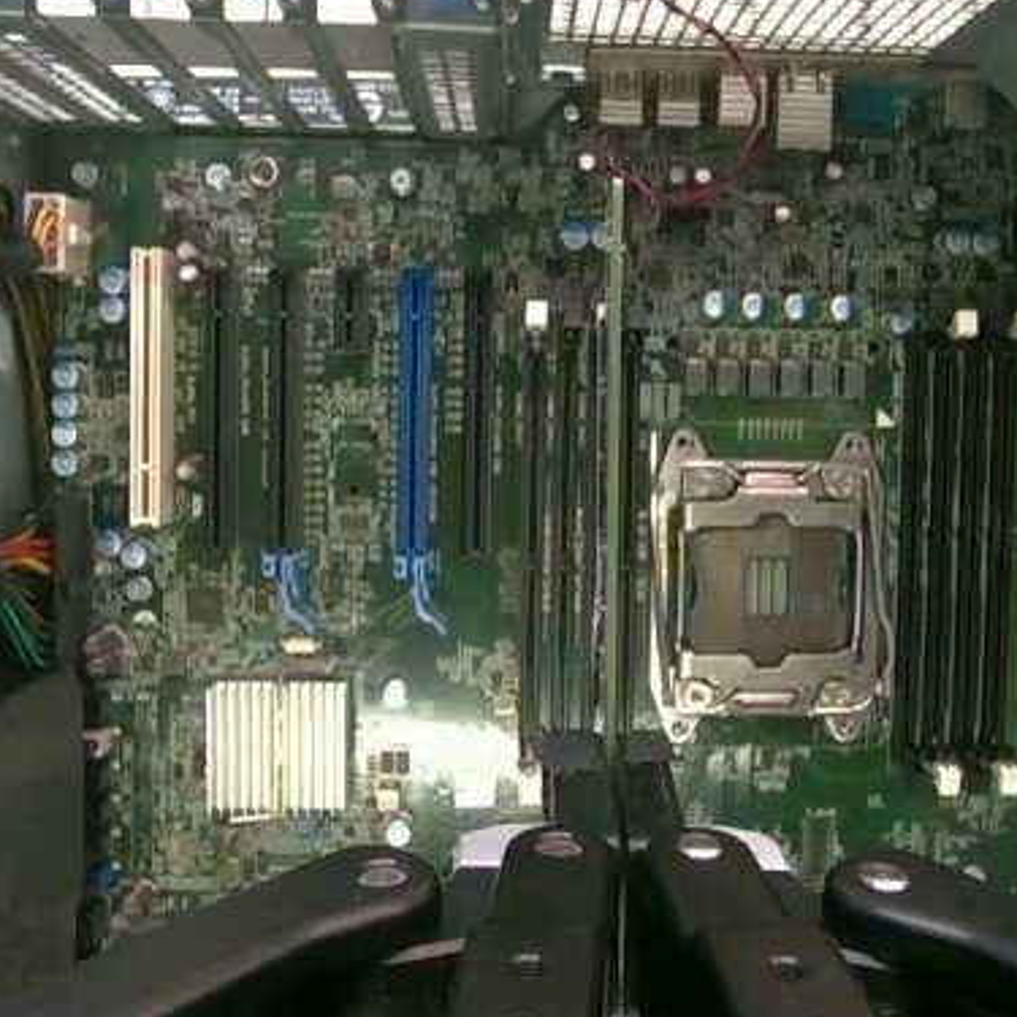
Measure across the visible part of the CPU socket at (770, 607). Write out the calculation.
Physical span ~ 8.3 cm
Endpoints: (770, 462), (770, 714)
Span in the image = 714 - 462 = 252 px
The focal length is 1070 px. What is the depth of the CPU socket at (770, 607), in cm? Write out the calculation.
Depth = focal length * physical span / span in the image = 1070 * 8.3 / 252 = 35.2 cm
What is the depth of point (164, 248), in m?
0.339
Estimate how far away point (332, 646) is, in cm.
34.5
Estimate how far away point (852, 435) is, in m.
0.351
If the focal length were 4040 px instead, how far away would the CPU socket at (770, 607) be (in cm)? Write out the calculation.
Depth = focal length * physical span / span in the image = 4040 * 8.3 / 252 = 133.1 cm
